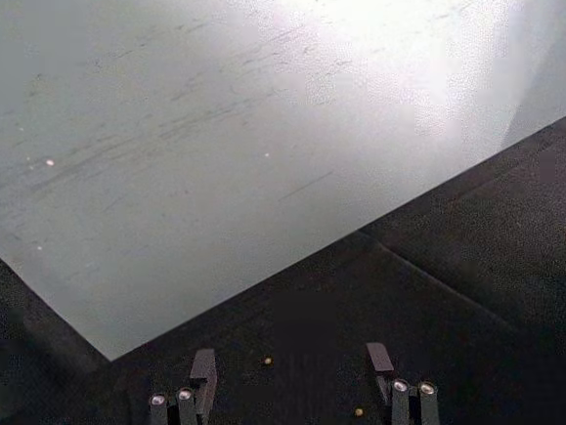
Prompt: how far is the point at column 314, row 14 from the point at column 77, row 7 in real life
Roughly is fine.
Response: 0.37m.

Prompt: Which is the far one, the point at column 77, row 7 or the point at column 291, row 153?
Response: The point at column 291, row 153.

Prompt: Depth estimate for the point at column 335, row 303, please. Roughly is fine.
Response: 0.35m.

Prompt: how far is the point at column 457, row 421 from the point at column 177, row 73 in real life
Roughly is fine.
Response: 0.58m.

Prompt: Let me know the depth of the point at column 314, row 14. Roughly is fine.
Response: 0.65m.

Prompt: depth of the point at column 423, row 183
Roughly is fine.
Response: 0.85m.

Prompt: Not the pixel distance, the real one: how far is the point at column 291, row 153 from the point at column 423, row 183? Roughly is fine.
Response: 0.32m.

